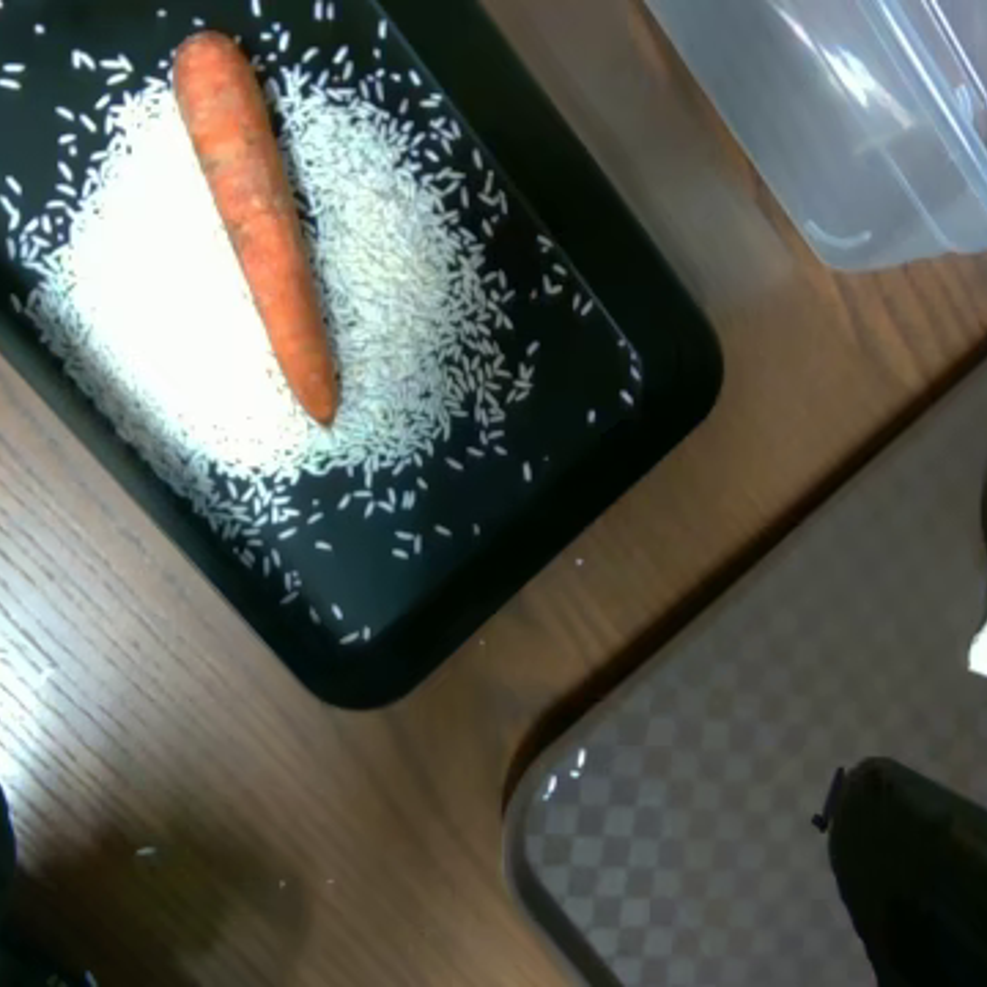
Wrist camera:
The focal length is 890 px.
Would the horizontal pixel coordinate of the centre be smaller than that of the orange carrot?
No.
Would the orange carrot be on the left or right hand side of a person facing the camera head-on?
Right.
